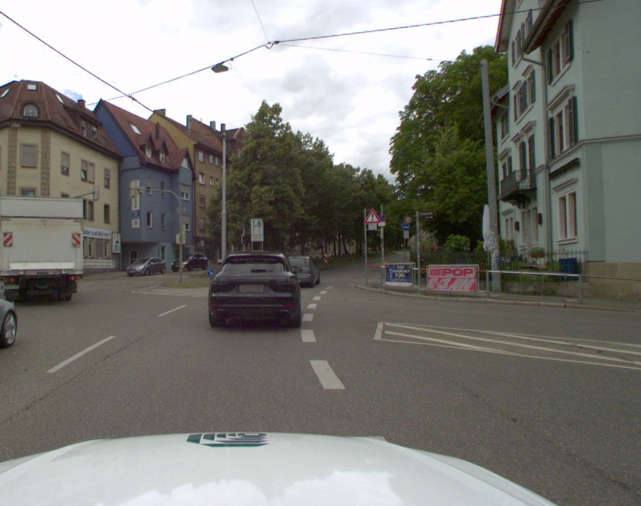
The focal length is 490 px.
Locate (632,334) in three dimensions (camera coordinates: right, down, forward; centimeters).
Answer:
(609, 163, 1143)

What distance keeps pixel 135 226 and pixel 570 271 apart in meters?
35.3

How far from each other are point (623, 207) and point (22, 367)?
20.1m

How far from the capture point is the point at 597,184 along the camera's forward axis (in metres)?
19.8

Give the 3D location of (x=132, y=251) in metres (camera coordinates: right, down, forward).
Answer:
(-19.36, -0.11, 46.70)

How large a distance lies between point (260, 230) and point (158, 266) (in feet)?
32.5

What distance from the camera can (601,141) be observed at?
1981 centimetres

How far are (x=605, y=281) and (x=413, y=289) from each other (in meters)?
6.41

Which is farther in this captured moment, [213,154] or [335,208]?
[213,154]

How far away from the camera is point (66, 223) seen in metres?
14.2

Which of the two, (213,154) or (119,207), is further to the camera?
(213,154)

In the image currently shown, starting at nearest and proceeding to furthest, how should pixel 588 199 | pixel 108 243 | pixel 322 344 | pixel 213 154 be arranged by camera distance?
pixel 322 344, pixel 588 199, pixel 108 243, pixel 213 154

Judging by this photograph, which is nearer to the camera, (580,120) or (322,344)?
(322,344)

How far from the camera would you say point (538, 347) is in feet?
29.6

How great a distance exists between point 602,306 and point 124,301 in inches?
598

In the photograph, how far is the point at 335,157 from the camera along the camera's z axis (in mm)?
50014

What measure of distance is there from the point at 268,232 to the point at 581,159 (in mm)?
20323

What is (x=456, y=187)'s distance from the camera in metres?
38.1

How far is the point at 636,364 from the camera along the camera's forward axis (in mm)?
7863

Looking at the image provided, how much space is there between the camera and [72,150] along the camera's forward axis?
35.6 m

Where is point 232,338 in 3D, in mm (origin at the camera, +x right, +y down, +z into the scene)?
(-1717, 1592, 8980)

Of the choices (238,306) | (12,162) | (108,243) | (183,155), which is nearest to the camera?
(238,306)

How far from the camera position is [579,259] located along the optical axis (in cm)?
2066
